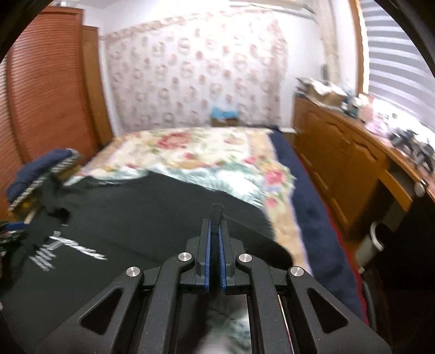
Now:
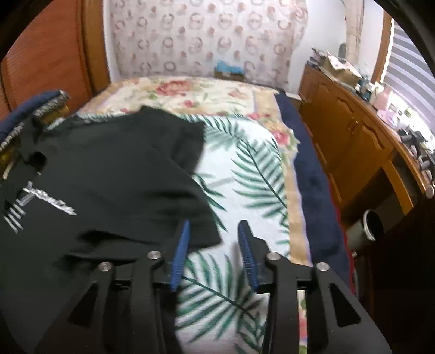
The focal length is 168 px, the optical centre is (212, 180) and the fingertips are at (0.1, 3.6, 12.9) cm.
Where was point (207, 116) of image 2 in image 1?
[206, 168]
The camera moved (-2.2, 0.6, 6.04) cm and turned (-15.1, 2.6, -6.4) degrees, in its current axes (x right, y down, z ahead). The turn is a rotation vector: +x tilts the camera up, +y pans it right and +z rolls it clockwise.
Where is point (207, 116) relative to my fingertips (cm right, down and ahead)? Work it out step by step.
In image 1: (206, 168)
Lens distortion: too large to triangulate
Estimated depth ~ 25.5 cm
Right of the camera ~ -0.9 cm
Down from the camera ~ -10.2 cm
From the fingertips = (right, down, depth) - fingertips = (-0.9, -10.2, 25.5) - (0.1, 3.6, 12.9) = (-1.0, -13.8, 12.6) cm
Would closing now pinch that exact spot? no
